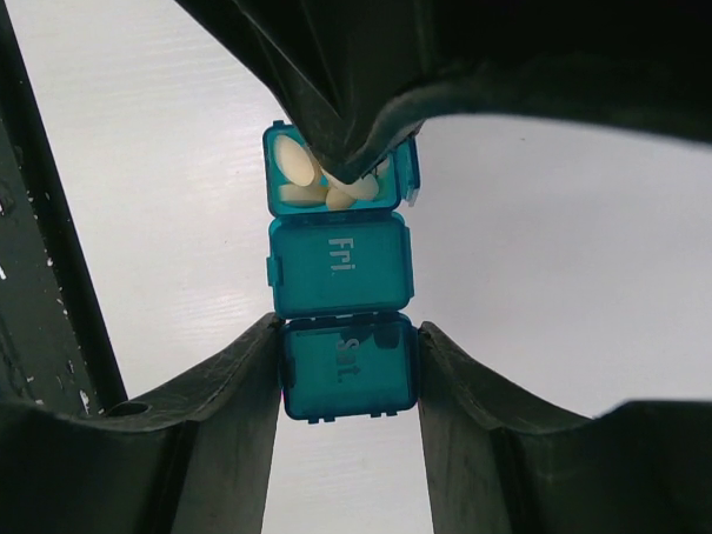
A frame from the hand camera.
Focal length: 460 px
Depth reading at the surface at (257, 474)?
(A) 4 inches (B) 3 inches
(A) 4 inches
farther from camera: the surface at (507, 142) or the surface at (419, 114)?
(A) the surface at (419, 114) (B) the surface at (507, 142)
(B) the surface at (507, 142)
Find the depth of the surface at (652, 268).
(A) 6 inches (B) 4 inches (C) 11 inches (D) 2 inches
(C) 11 inches
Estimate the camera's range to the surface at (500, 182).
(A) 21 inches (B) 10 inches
(B) 10 inches
